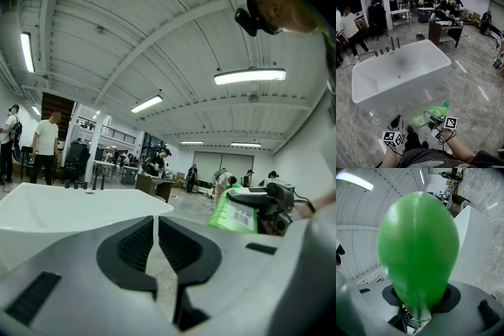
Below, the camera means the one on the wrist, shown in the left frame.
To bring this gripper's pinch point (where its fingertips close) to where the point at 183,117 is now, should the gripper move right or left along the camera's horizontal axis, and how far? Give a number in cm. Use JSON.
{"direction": "right", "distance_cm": 59.3}

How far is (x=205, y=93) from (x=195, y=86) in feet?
1.101

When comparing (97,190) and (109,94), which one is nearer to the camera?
(97,190)

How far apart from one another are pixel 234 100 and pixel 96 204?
3058mm

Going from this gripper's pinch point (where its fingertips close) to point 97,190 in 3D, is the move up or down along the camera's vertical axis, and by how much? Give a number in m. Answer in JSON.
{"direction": "down", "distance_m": 0.221}

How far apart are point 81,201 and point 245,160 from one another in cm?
606.9

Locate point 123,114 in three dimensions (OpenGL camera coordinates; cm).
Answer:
(-177.8, 223.1, -352.9)

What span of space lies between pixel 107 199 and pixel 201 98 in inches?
115.44

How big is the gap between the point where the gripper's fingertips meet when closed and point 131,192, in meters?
1.338

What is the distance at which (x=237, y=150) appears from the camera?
4.696 metres

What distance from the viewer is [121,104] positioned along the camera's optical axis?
9.480ft

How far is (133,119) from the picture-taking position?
12.831 feet

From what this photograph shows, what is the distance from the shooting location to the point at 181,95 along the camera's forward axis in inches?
88.29

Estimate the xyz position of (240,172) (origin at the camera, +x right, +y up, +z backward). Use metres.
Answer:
(3.693, -0.250, -4.569)

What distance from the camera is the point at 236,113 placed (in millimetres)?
2431

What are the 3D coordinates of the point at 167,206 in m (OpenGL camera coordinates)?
(-0.005, -0.434, -1.081)

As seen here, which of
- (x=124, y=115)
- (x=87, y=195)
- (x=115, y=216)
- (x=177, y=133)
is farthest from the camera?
(x=177, y=133)

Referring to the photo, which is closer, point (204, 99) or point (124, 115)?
point (204, 99)

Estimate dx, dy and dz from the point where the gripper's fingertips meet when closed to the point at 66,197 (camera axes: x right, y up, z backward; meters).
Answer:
(-0.841, -0.208, -0.450)

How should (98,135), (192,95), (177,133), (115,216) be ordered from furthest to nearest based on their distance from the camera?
(177,133), (98,135), (192,95), (115,216)

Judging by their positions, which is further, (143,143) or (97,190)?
(143,143)

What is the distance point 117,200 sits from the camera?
2.944 feet

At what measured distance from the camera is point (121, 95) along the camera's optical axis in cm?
241.5

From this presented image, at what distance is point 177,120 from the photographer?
3649 mm

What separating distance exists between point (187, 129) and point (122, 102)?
286.1 cm

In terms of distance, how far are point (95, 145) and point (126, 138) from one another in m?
2.592

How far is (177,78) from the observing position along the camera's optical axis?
1.708 m
